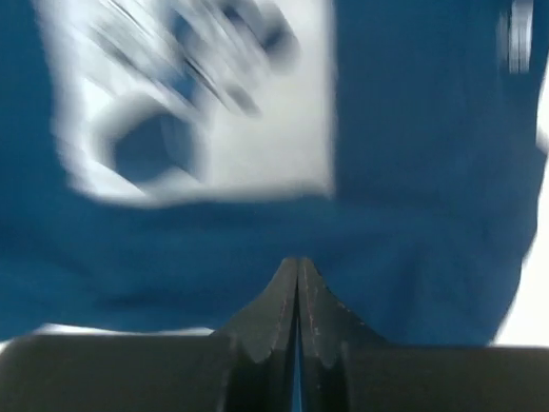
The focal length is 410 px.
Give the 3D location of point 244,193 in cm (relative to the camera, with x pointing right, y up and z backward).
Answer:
(-1.9, 0.8, -27.7)

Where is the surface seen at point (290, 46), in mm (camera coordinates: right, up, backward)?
(10, 98, -256)

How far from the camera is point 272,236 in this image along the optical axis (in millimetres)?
278

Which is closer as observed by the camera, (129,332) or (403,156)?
(403,156)

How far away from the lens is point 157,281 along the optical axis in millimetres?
295

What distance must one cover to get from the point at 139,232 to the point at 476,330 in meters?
0.244

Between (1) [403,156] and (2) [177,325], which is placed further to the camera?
(2) [177,325]

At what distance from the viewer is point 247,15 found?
25.5 cm

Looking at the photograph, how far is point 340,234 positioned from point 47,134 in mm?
209

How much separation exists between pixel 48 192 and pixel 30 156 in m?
0.027

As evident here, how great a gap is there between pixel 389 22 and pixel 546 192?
0.484 ft

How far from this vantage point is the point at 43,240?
0.300 metres

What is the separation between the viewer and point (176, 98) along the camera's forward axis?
0.889 feet

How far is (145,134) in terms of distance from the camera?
0.914 ft

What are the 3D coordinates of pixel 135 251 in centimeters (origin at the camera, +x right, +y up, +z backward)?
(-9.7, -3.2, -29.2)

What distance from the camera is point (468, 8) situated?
0.777 ft

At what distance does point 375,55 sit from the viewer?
0.821 ft

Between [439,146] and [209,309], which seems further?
[209,309]

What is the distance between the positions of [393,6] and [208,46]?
0.115m

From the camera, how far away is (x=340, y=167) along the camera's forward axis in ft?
0.872

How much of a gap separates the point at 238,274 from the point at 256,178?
6.8 cm
